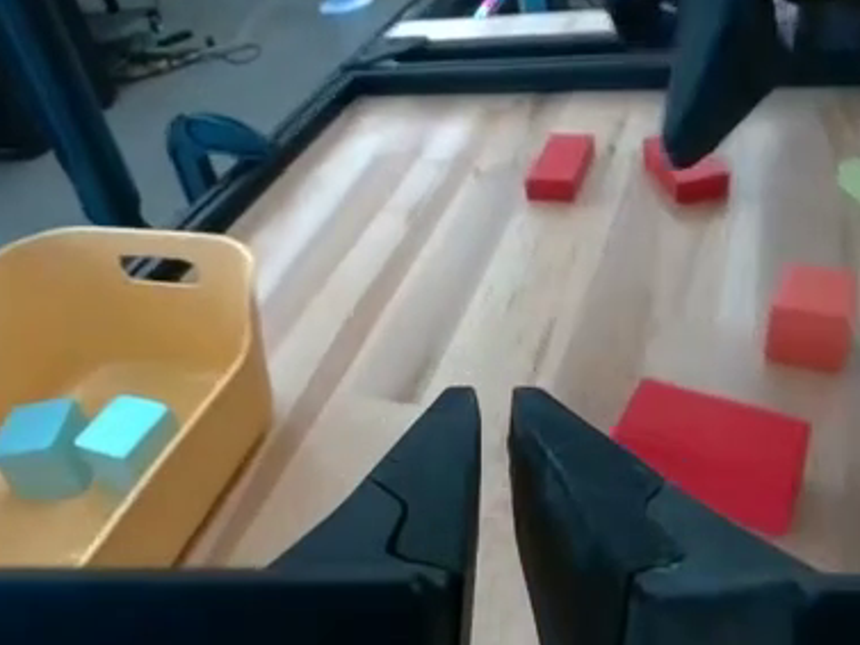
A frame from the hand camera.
If I drag the teal cube at pixel (39,461) straight away from the red block at pixel (724,447), which way does it move in the image, right or left? Answer: left
Suppose each object is pasted where the other one was. Is the orange block at pixel (815,301) now to the right or left of the teal cube at pixel (39,461)? Answer: left
If a cover slid in from the right edge of the image, would the orange block at pixel (815,301) be hidden before or after the light blue block at pixel (131,429)? Answer: before
To get the red block at pixel (724,447) out of the picture by the shortest sideways route, do I slide it right or left? Answer: right
